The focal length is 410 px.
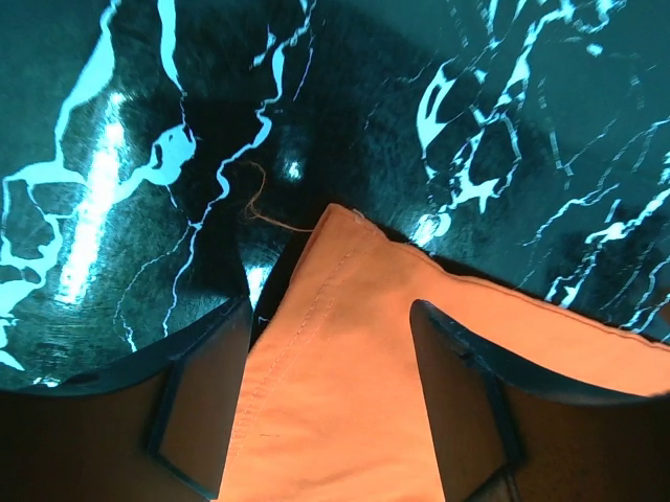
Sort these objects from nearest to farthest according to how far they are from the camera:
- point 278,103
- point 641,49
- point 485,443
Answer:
point 485,443 < point 278,103 < point 641,49

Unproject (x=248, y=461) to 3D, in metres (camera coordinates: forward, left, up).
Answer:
(0.195, 0.042, -0.100)

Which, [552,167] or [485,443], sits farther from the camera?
[552,167]

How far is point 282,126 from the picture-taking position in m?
0.131

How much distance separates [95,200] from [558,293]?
20.3 centimetres

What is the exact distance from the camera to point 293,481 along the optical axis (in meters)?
0.211

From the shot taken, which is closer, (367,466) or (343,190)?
(343,190)

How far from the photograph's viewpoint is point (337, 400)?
19.1 cm

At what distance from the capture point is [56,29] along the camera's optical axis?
0.105 m

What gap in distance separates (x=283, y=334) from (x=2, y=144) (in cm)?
10.8

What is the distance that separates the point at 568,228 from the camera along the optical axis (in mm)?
183

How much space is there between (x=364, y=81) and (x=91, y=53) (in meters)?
0.078

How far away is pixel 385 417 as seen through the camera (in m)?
0.205

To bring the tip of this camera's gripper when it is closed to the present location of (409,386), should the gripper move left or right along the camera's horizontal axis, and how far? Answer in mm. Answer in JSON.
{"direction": "right", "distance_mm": 37}

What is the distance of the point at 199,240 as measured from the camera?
0.462 feet

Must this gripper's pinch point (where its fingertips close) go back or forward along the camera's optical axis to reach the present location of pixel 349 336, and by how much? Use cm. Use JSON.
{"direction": "forward", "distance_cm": 2.4}

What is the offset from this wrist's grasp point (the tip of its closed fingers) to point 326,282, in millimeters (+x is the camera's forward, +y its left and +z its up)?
(8, 2, 8)

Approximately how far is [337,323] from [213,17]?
0.378 feet

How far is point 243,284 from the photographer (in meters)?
0.153

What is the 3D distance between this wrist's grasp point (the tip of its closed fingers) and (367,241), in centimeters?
2.8

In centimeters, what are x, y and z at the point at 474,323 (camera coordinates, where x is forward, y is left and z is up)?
(18.9, -6.4, -3.2)

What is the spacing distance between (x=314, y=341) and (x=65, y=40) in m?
0.129

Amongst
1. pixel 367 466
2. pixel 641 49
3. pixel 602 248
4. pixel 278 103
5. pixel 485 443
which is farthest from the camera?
pixel 367 466

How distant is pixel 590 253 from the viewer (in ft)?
0.636

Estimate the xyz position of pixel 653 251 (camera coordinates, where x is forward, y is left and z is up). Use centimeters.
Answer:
(20.5, -16.1, 0.2)

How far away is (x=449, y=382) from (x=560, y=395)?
4.0 centimetres

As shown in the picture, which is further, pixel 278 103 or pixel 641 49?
pixel 641 49
